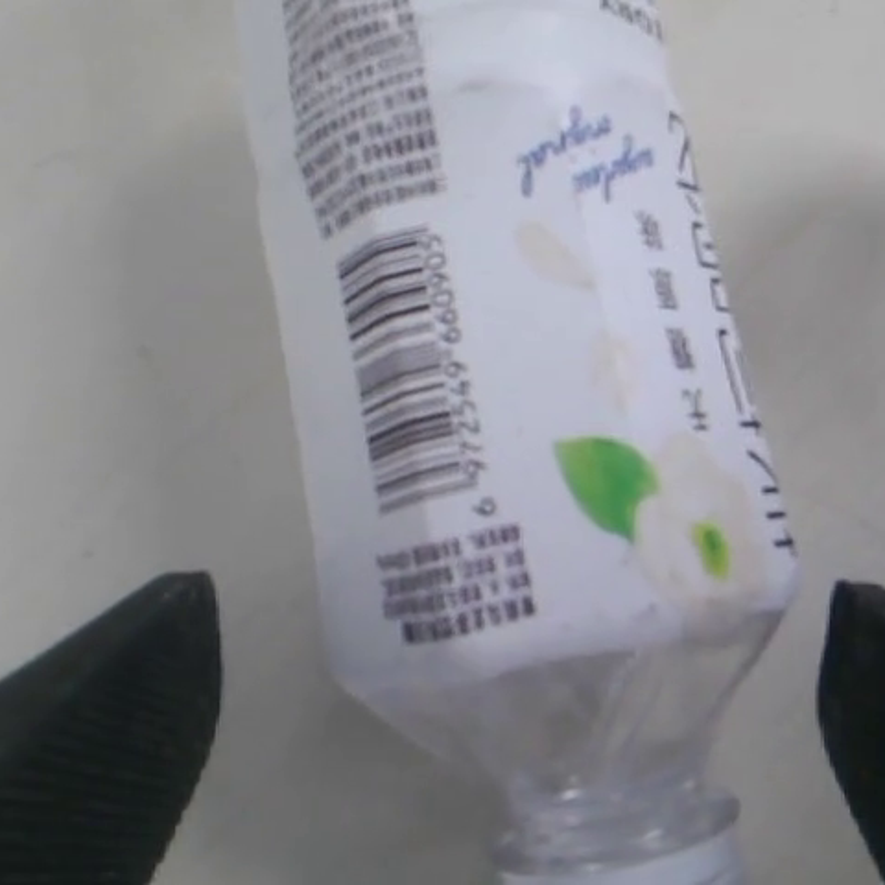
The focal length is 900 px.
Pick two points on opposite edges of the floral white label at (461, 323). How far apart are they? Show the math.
True span ≈ 5.7 cm
Edge pixels: (286, 351), (720, 283)
Apparent span = √((720 − 286)² + (351 − 283)²) = 439 px
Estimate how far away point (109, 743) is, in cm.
9.1
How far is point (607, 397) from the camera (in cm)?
10.3
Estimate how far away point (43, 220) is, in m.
0.183
